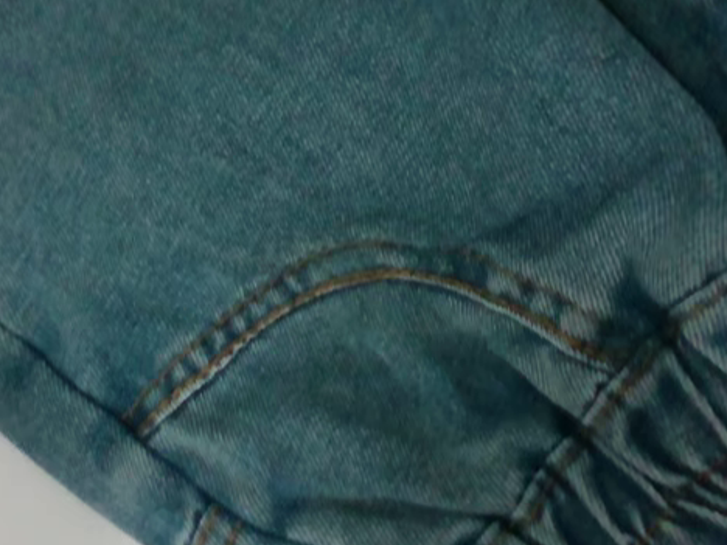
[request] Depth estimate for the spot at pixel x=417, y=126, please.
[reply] 21.5 cm
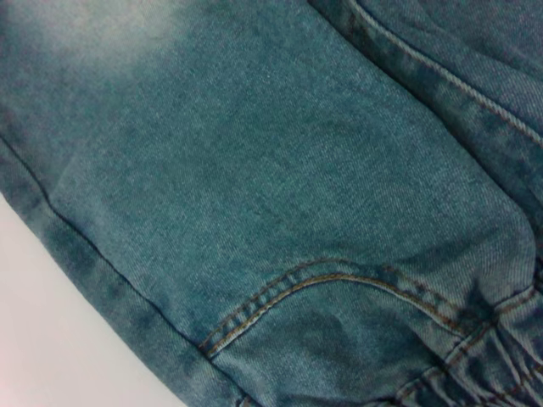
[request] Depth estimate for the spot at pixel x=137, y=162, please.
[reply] 25.5 cm
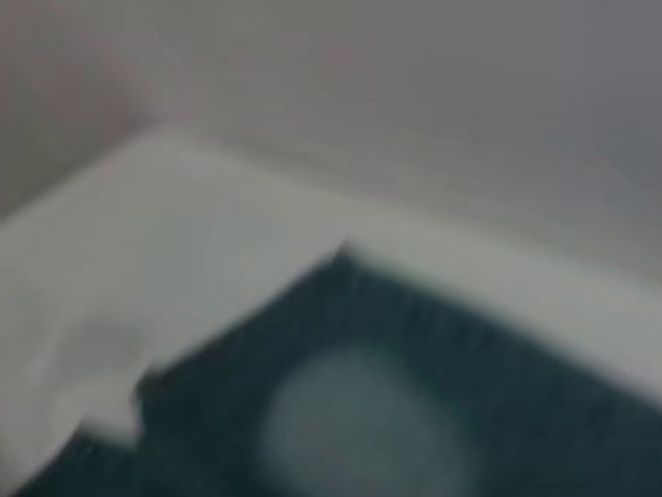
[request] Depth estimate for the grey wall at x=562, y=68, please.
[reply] 41.6 cm
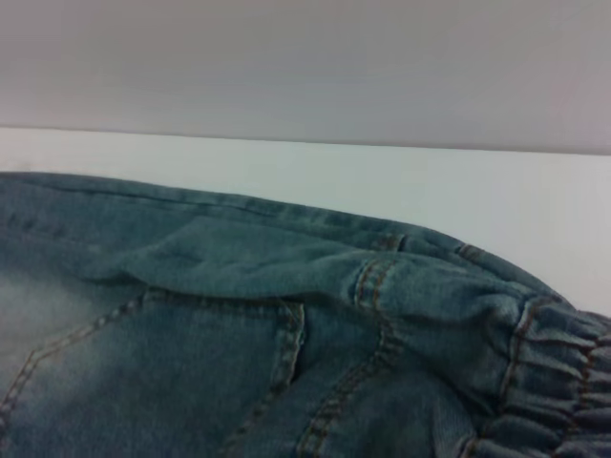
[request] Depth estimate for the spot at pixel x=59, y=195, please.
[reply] 38.3 cm
